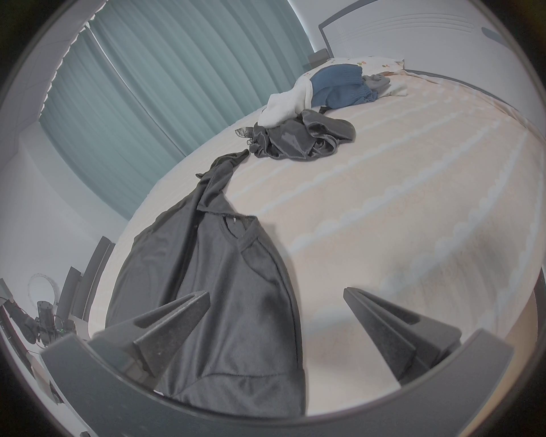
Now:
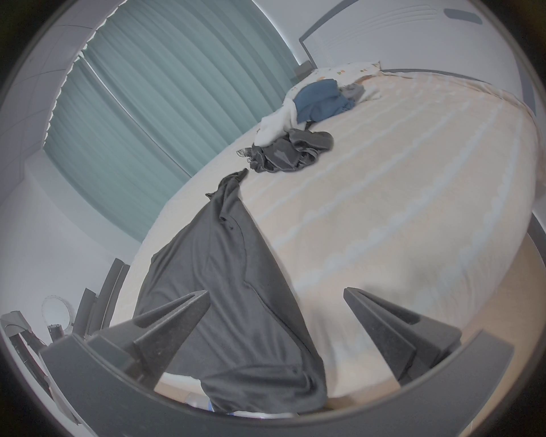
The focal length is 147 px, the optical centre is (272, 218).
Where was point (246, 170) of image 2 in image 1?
[247, 152]
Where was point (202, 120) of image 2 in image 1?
[204, 97]
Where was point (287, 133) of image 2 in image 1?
[298, 115]
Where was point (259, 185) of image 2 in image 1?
[258, 173]
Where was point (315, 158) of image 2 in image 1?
[333, 148]
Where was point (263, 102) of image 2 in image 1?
[271, 86]
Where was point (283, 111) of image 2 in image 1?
[297, 89]
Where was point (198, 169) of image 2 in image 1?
[194, 149]
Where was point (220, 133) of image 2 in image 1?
[222, 113]
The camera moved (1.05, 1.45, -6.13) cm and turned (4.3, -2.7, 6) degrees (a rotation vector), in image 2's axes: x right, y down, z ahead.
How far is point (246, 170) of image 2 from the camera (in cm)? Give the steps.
Match in image 1: (247, 152)
Lens distortion: small
Corrected for the turn = (247, 152) rotated by (-4.3, 2.7, -6) degrees = (249, 168)
Shift in x = 249 - 246 = 3 px, too small to triangulate
Depth by eye ≈ 44.2 cm
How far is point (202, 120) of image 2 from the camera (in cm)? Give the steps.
Match in image 1: (204, 97)
Lens distortion: too large to triangulate
Depth by eye ≈ 124.7 cm
